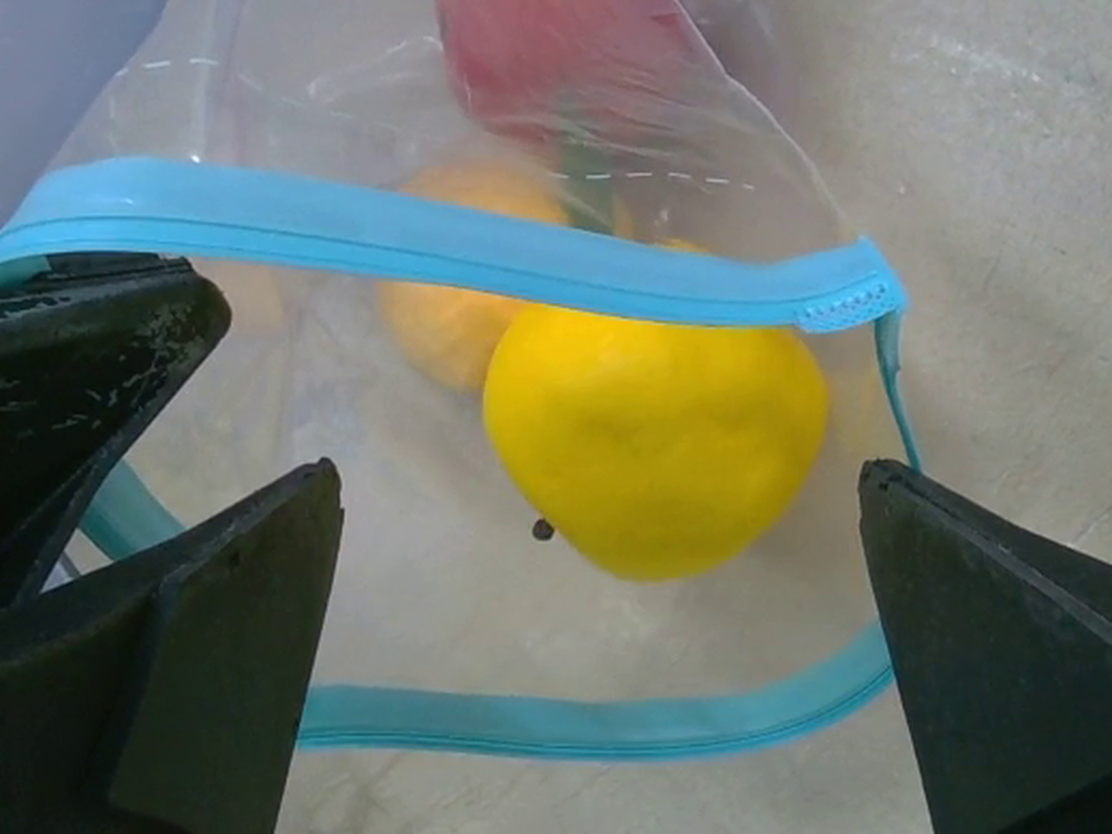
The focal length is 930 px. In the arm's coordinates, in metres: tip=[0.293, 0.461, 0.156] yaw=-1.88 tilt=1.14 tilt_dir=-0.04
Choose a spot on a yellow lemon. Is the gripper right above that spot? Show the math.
Yellow lemon: at (653, 418)
Spot straight below the gripper: (737, 516)
Offset right in the picture ≈ -0.010 m
Offset up in the picture ≈ 0.019 m
Picture right, in the arm's axes = (cos(yaw), sin(yaw)) = (cos(-1.88), sin(-1.88)) = (-0.304, -0.953)
Picture up, in the arm's axes = (-sin(yaw), cos(yaw)) = (0.953, -0.304)
Move = offset right × picture right + offset up × picture up = -0.010 × (-0.304, -0.953) + 0.019 × (0.953, -0.304) = (0.021, 0.004) m
Goal = tip + move = (0.293, 0.461) + (0.021, 0.004) = (0.314, 0.465) m
Length of the move = √(0.021² + 0.004²) = 0.021 m
Lined up (within 0.02 m)? 0.021 ≥ 0.02, so no
